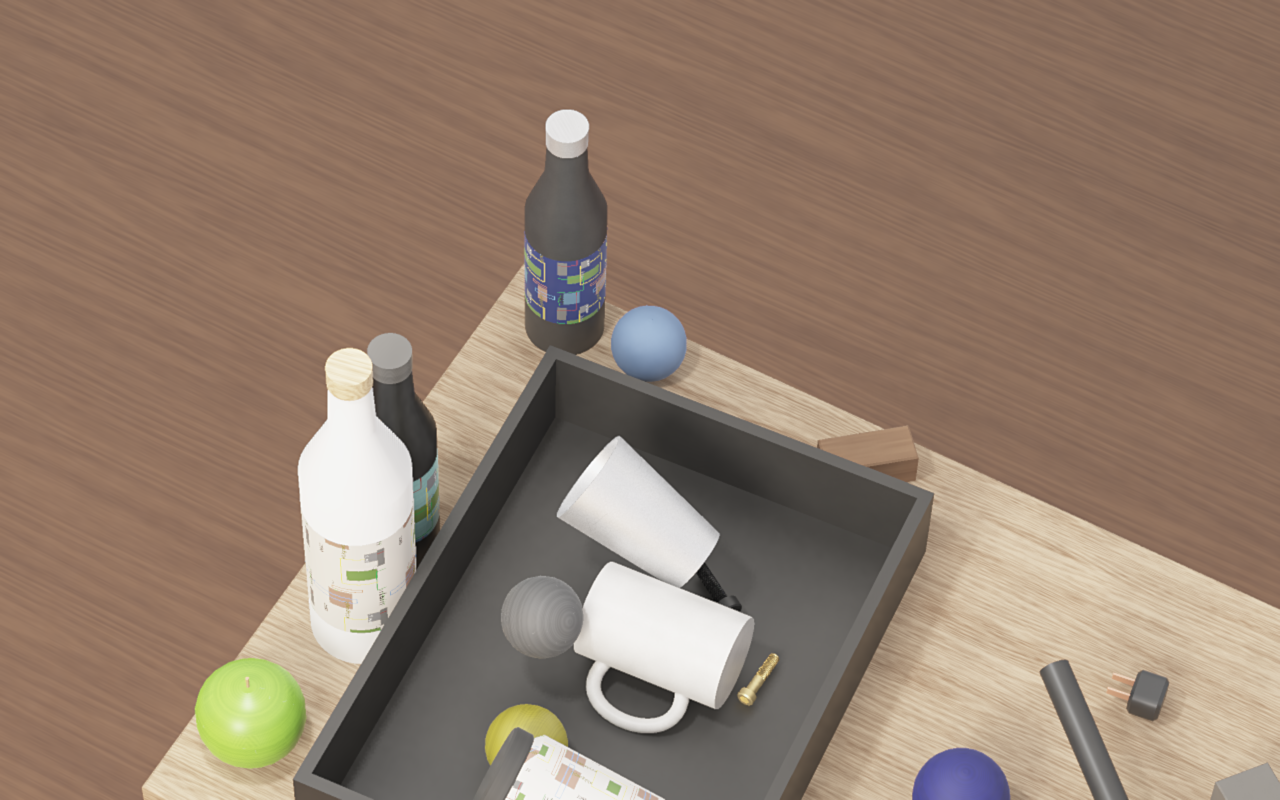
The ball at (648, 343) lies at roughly 9 feet from the camera.
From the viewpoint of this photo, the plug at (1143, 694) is 9 feet away.
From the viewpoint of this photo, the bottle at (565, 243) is 9 feet away.
